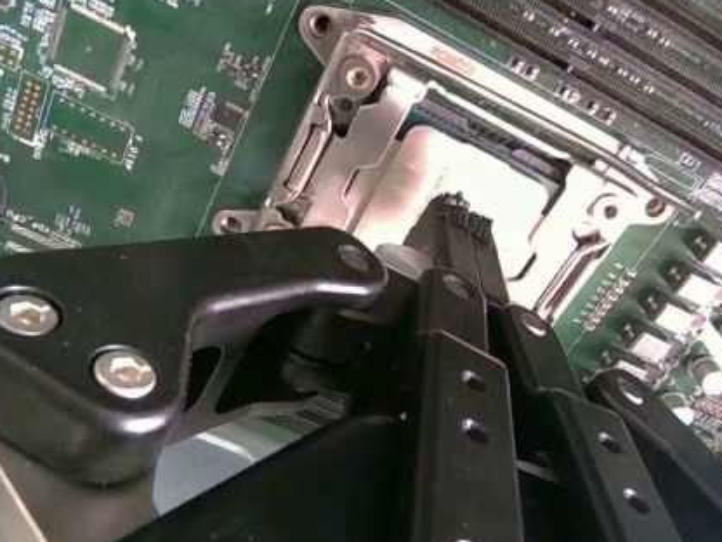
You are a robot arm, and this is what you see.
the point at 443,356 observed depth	9.7 cm.
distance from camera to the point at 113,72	16.5 cm.
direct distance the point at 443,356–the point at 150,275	4.1 cm.
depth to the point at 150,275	9.0 cm.
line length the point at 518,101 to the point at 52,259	11.3 cm.
